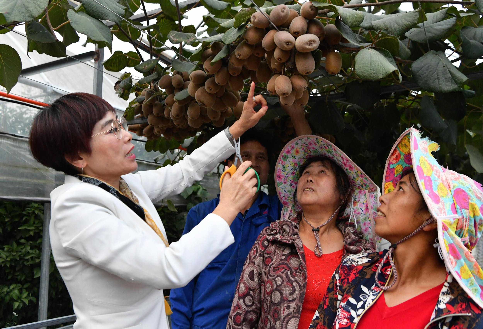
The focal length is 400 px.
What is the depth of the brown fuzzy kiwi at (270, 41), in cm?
108.6
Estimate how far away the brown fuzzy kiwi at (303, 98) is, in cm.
122.8
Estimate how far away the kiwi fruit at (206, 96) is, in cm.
136.6
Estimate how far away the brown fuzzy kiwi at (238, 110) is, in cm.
162.5
